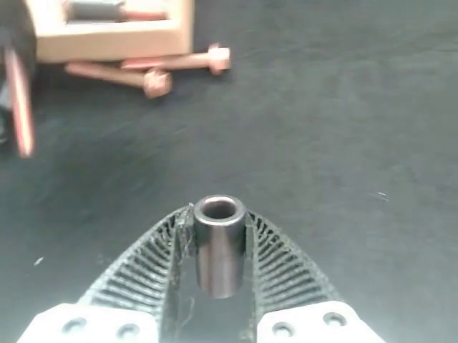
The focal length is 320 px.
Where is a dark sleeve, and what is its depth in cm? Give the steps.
Location: (220, 250)
Endpoints: (220, 195), (220, 298)
Apparent span = 298 - 195 = 103 px
True span ≈ 4.2 cm
Distance from the camera = focal length * true span / apparent span = 320 * 4.2 / 103 = 13.0 cm
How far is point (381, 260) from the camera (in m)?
0.213
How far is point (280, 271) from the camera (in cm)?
9.7
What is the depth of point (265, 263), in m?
0.101
